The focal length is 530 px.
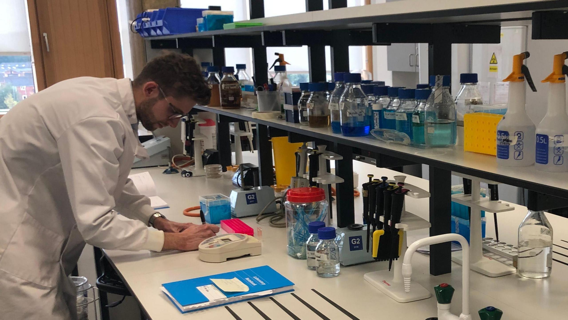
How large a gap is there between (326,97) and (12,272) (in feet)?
4.18

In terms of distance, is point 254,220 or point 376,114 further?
point 254,220

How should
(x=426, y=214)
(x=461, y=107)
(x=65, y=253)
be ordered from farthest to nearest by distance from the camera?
(x=426, y=214) > (x=65, y=253) > (x=461, y=107)

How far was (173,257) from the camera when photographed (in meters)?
2.01

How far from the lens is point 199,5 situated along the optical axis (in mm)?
5754

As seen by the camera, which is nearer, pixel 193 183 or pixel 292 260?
pixel 292 260

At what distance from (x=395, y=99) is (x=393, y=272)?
1.85 feet

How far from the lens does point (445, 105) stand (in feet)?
5.11

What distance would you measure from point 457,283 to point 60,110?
4.58 feet

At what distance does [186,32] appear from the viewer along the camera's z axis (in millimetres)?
3541

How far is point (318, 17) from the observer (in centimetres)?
184

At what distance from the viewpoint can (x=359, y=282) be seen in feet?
5.63

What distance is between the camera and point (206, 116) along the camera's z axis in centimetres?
386

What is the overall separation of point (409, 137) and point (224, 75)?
1588 millimetres

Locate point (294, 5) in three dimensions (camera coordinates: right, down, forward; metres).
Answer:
(0.13, -1.90, 6.55)

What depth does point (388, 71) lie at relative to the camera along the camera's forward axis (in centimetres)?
732

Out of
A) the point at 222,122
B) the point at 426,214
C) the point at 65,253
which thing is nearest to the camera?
the point at 65,253

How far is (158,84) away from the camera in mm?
1946

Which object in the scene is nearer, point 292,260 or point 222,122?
point 292,260

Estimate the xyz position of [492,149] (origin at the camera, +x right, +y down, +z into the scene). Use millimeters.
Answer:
(550, -28, 1409)

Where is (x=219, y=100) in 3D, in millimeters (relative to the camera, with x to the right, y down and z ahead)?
(-385, -355, 3174)

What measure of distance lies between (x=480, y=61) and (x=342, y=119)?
3.03 meters

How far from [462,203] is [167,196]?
1.77 meters
